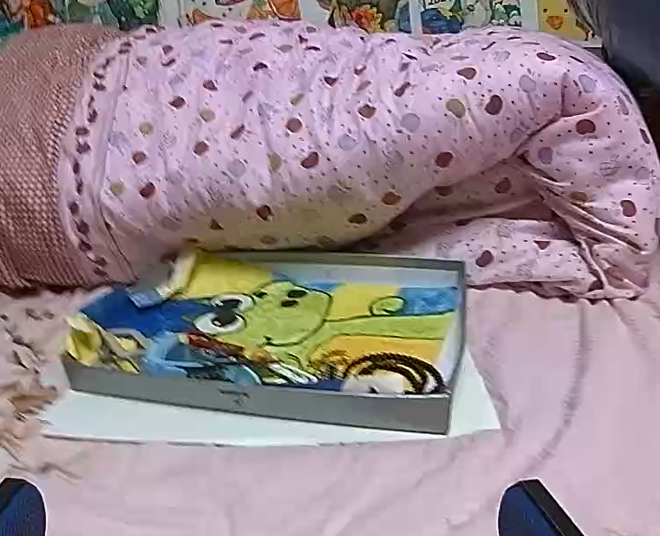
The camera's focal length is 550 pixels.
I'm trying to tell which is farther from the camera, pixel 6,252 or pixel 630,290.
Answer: pixel 6,252
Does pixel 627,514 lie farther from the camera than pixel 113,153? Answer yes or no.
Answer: no
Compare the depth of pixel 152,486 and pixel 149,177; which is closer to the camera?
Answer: pixel 152,486
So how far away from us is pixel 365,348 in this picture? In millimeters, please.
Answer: approximately 491 mm
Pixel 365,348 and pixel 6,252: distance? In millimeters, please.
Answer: approximately 486 mm
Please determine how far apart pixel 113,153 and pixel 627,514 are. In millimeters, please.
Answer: approximately 616 mm
